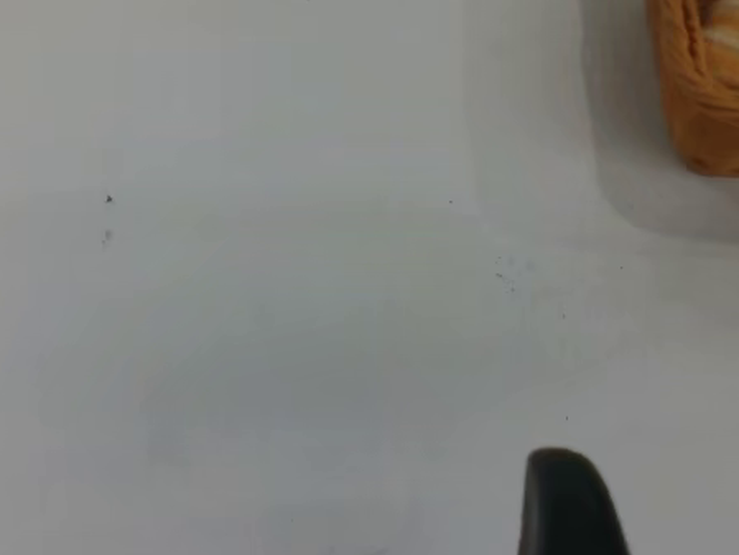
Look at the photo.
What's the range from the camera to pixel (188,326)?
roughly 46.7 cm
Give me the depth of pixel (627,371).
roughly 46.5 cm
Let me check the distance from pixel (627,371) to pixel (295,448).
roughly 15.6 cm
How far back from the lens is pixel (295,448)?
roughly 44.2 cm
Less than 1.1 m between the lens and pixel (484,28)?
yes
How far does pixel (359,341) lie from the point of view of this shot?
roughly 46.6 cm
